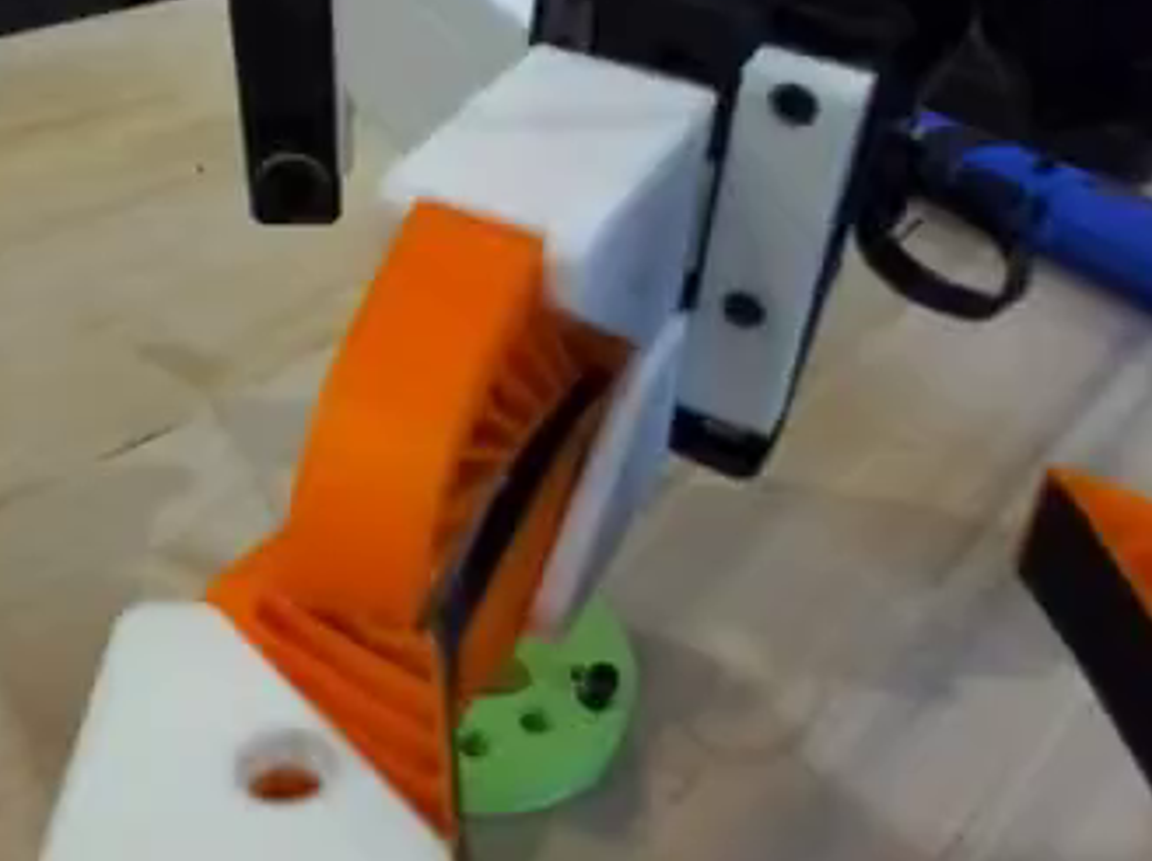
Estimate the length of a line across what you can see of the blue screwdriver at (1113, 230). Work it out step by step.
Actual span ≈ 4.6 cm
Edge pixels: (1094, 280), (1130, 189)
Span in the image = √((1130 - 1094)² + (280 - 189)²) = 98 px
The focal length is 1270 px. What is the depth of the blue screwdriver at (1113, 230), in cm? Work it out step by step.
Distance = focal length · actual span / span in the image = 1270 · 4.6 / 98 = 59.6 cm
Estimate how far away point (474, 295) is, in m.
0.154
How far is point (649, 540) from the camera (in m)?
0.431
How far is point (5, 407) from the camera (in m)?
0.441
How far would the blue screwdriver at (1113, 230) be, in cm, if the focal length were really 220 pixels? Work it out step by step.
Distance = focal length · actual span / span in the image = 220 · 4.6 / 98 = 10.3 cm
